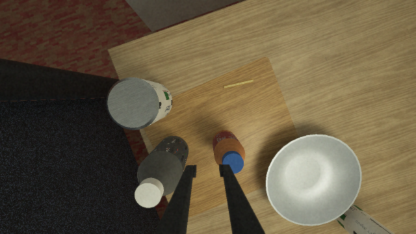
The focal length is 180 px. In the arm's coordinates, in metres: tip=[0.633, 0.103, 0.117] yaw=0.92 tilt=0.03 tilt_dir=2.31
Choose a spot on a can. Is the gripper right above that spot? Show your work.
Can: at (138, 102)
Spot straight below the gripper: (206, 125)
Gap right in the image: about -0.094 m
Gap up in the image: about 0.053 m
Image right, in the arm's axes = (cos(yaw), sin(yaw)) = (cos(0.92), sin(0.92)) = (0.606, 0.796)
Image up, in the arm's axes = (-sin(yaw), cos(yaw)) = (-0.796, 0.606)
Move = gap right * image right + gap up * image up = -0.094 * (0.606, 0.796) + 0.053 * (-0.796, 0.606) = (-0.099, -0.043) m
Target = tip + move = (0.633, 0.103) + (-0.099, -0.043) = (0.534, 0.060) m
Length of the move = sqrt((-0.099)^2 + (-0.043)^2) = 0.108 m
Lined up (within 0.02 m)? 0.108 >= 0.02, so no
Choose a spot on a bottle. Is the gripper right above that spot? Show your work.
Bottle: at (228, 150)
Spot straight below the gripper: (206, 125)
Gap right in the image: about 0.032 m
Gap up in the image: about -0.020 m
Image right, in the arm's axes = (cos(yaw), sin(yaw)) = (cos(0.92), sin(0.92)) = (0.606, 0.796)
Image up, in the arm's axes = (-sin(yaw), cos(yaw)) = (-0.796, 0.606)
Move = gap right * image right + gap up * image up = 0.032 * (0.606, 0.796) + (-0.020) * (-0.796, 0.606) = (0.035, 0.013) m
Target = tip + move = (0.633, 0.103) + (0.035, 0.013) = (0.668, 0.116) m
Length of the move = sqrt(0.035^2 + 0.013^2) = 0.037 m
Lined up (within 0.02 m)? 0.037 >= 0.02, so no
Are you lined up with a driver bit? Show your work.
Driver bit: at (238, 84)
Spot straight below the gripper: (206, 125)
Gap right in the image: about 0.063 m
Gap up in the image: about 0.082 m
Image right, in the arm's axes = (cos(yaw), sin(yaw)) = (cos(0.92), sin(0.92)) = (0.606, 0.796)
Image up, in the arm's axes = (-sin(yaw), cos(yaw)) = (-0.796, 0.606)
Move = gap right * image right + gap up * image up = 0.063 * (0.606, 0.796) + 0.082 * (-0.796, 0.606) = (-0.027, 0.100) m
Target = tip + move = (0.633, 0.103) + (-0.027, 0.100) = (0.606, 0.203) m
Length of the move = sqrt((-0.027)^2 + 0.100^2) = 0.104 m
Lined up (within 0.02 m)? 0.104 >= 0.02, so no
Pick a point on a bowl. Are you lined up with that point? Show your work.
Bowl: at (313, 179)
Spot straight below the gripper: (206, 125)
Gap right in the image: about 0.224 m
Gap up in the image: about -0.119 m
Image right, in the arm's axes = (cos(yaw), sin(yaw)) = (cos(0.92), sin(0.92)) = (0.606, 0.796)
Image up, in the arm's axes = (-sin(yaw), cos(yaw)) = (-0.796, 0.606)
Move = gap right * image right + gap up * image up = 0.224 * (0.606, 0.796) + (-0.119) * (-0.796, 0.606) = (0.230, 0.106) m
Target = tip + move = (0.633, 0.103) + (0.230, 0.106) = (0.863, 0.209) m
Length of the move = sqrt(0.230^2 + 0.106^2) = 0.253 m
Lined up (within 0.02 m)? 0.253 >= 0.02, so no
